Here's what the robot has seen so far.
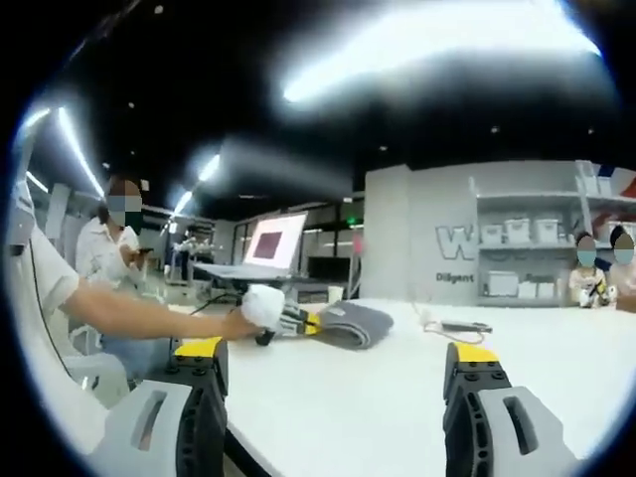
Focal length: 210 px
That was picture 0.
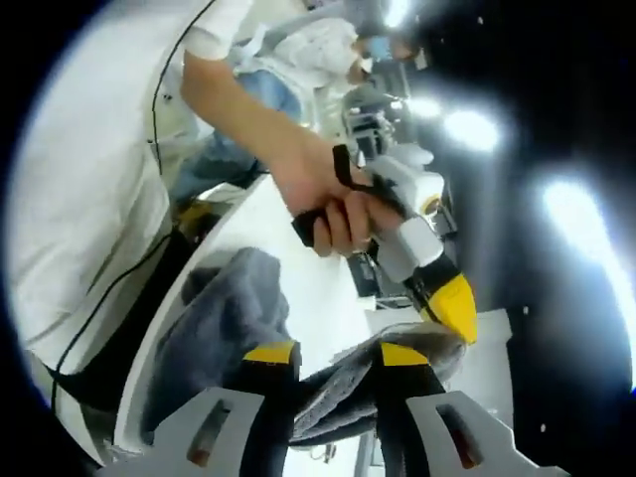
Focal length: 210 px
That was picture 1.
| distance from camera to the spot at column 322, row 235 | 7.9 inches |
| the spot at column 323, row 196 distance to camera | 8.0 inches |
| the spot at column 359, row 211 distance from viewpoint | 7.2 inches |
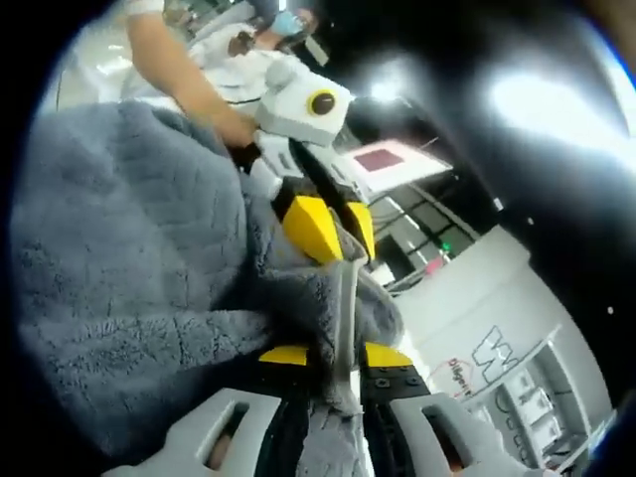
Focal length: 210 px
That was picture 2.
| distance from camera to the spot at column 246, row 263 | 4.7 inches |
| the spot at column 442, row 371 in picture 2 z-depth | 74.2 inches |
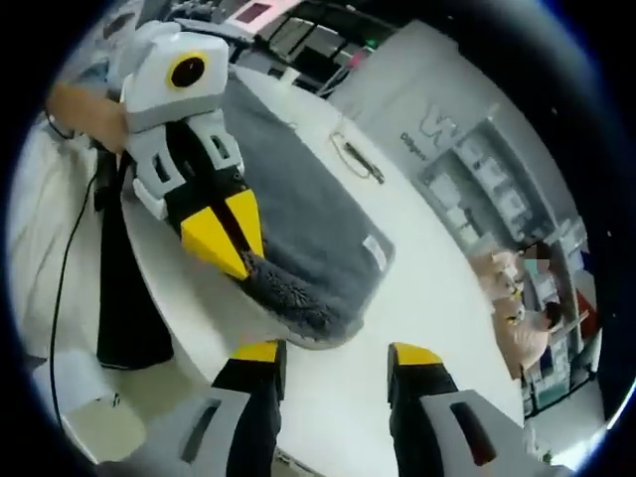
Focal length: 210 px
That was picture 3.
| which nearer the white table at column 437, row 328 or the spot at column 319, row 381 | the spot at column 319, row 381 |
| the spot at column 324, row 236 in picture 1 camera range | 7.9 inches |
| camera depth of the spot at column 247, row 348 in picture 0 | 13.4 inches |
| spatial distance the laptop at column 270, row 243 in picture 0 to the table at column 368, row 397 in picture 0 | 27.5 inches |
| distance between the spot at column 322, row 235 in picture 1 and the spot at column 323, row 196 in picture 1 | 1.5 inches |
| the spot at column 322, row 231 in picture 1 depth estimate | 7.9 inches |
